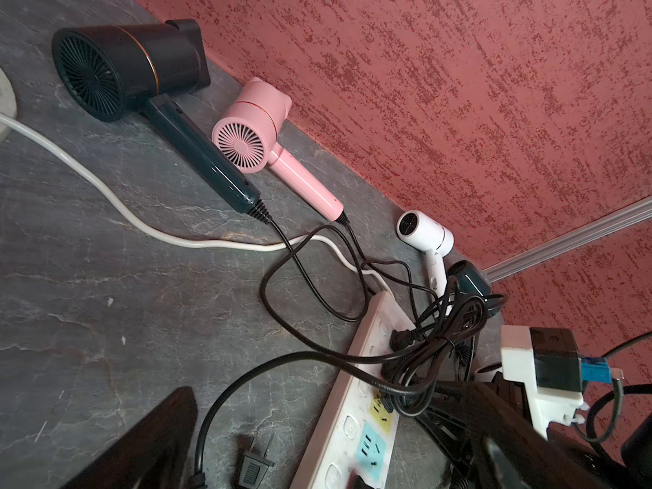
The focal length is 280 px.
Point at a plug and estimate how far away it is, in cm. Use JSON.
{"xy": [254, 465], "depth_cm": 20.6}
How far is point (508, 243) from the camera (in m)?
0.802
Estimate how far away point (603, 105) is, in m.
0.491
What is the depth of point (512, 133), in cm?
53.2
